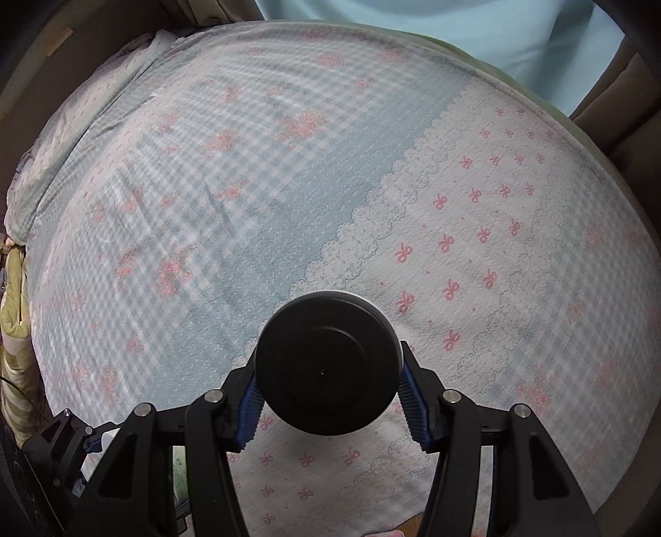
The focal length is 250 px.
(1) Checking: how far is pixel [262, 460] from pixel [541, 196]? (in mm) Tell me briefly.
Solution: As the crow flies, pixel [262, 460] to pixel [541, 196] is 338mm.
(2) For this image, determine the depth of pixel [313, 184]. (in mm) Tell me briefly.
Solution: Pixel [313, 184] appears at a camera distance of 204mm.
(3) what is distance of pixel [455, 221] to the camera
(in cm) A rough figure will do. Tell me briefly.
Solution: Along the camera's viewing axis, pixel [455, 221] is 17cm out.
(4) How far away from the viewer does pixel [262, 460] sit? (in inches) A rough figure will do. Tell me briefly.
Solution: The z-distance from the camera to pixel [262, 460] is 6in.
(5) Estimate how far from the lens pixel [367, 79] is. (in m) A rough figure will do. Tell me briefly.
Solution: In this image, the depth of pixel [367, 79] is roughly 0.23m.
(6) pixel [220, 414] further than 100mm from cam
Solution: no
